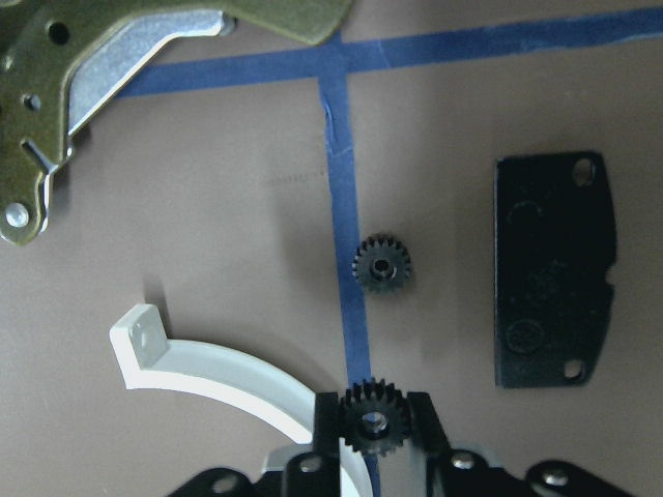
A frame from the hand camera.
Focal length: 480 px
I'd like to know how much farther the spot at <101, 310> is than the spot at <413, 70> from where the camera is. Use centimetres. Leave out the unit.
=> 4.0
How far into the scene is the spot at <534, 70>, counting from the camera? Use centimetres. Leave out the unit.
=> 16.2
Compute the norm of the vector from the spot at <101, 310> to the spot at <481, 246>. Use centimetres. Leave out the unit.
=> 15.9
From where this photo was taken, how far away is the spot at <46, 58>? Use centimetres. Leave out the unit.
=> 16.0
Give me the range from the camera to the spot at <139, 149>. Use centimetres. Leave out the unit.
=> 18.3
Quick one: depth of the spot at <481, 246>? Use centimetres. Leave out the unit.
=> 18.1
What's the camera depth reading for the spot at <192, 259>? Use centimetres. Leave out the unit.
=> 19.4
